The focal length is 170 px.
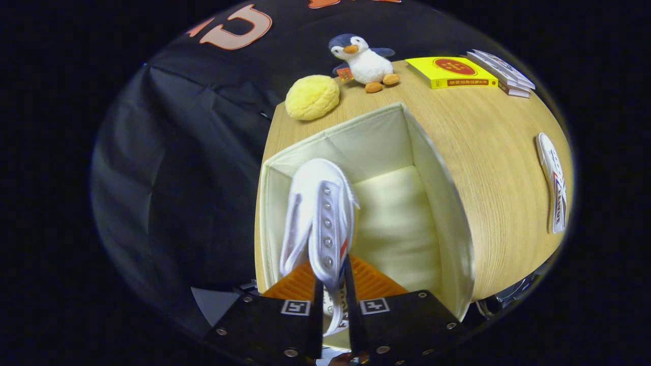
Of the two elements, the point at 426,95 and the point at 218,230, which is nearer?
the point at 426,95

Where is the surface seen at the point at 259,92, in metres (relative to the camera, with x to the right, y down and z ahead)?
(-0.397, -0.622, 0.716)

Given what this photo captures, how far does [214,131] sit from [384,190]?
2.948ft

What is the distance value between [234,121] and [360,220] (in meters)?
0.886

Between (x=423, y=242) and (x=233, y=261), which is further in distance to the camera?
(x=233, y=261)

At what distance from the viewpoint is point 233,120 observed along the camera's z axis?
0.729 metres

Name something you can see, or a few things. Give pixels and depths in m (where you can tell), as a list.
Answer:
- yellow book (450, 72)
- white canvas shoe (318, 213)
- open cream fabric storage box (433, 168)
- wooden table (488, 131)
- yellow round sponge-like ball (312, 97): 0.348 m
- plush penguin (363, 62)

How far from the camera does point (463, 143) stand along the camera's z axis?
9.27 inches

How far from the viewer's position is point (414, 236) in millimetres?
232

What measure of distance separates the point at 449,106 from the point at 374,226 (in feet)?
1.159

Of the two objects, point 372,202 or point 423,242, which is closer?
point 423,242

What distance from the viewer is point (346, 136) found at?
0.179 m

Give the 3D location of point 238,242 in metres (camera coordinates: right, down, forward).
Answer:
(-0.516, 0.339, 0.786)

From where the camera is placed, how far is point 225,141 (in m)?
0.740

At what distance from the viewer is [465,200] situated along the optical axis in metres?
0.212

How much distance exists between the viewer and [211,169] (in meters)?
0.740

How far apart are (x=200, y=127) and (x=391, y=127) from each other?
0.935 m

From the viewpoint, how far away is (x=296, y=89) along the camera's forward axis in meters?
0.342
